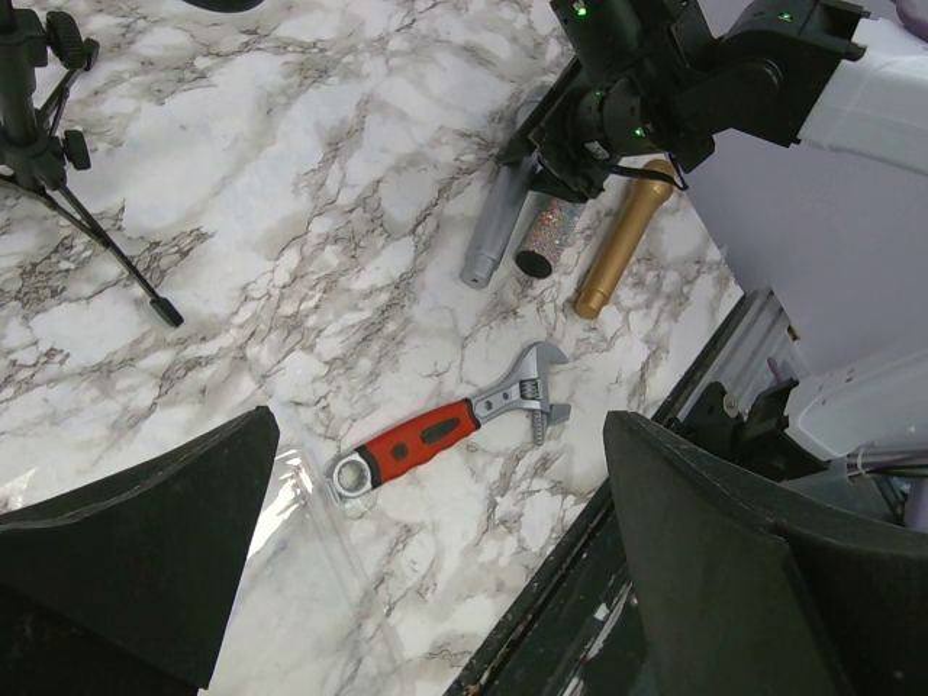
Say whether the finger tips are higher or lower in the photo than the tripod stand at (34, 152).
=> lower
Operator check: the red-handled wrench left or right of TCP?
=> left
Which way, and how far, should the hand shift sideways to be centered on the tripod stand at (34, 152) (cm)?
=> 22.1 cm left
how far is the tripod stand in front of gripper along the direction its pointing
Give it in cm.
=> ~18.9 cm
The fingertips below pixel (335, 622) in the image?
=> no
